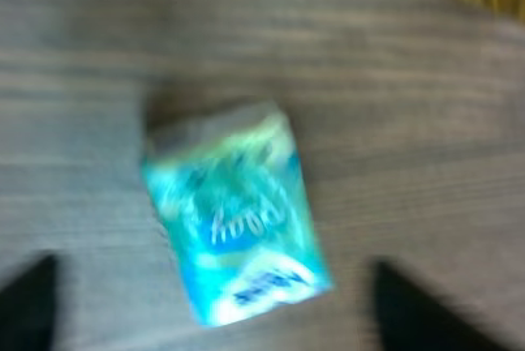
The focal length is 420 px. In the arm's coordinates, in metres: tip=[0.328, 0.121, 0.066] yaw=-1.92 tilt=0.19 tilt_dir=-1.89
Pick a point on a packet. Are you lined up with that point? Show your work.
Packet: pixel (223, 178)
Where the gripper would land: (200, 169)
Error right in the image ≈ 0.007 m
Error up in the image ≈ -0.004 m
Image right, in the arm's axes = (cos(yaw), sin(yaw)) = (cos(-1.92), sin(-1.92)) = (-0.342, -0.940)
Image up, in the arm's axes = (-sin(yaw), cos(yaw)) = (0.940, -0.342)
Move = error right × image right + error up × image up = 0.007 × (-0.342, -0.940) + (-0.004) × (0.940, -0.342) = (-0.006, -0.005) m
Target = tip + move = (0.328, 0.121) + (-0.006, -0.005) = (0.322, 0.116) m
Distance to move = √((-0.006)² + (-0.005)²) = 0.008 m
Lined up (within 0.02 m)? 0.008 < 0.02, so yes
